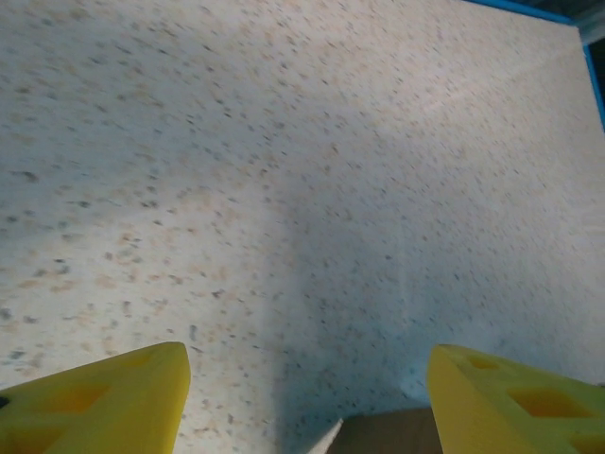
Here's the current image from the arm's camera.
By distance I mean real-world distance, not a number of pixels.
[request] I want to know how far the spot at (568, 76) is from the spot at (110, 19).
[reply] Approximately 53 centimetres.
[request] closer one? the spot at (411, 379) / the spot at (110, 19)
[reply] The spot at (110, 19).
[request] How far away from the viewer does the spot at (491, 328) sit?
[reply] Approximately 28 centimetres.
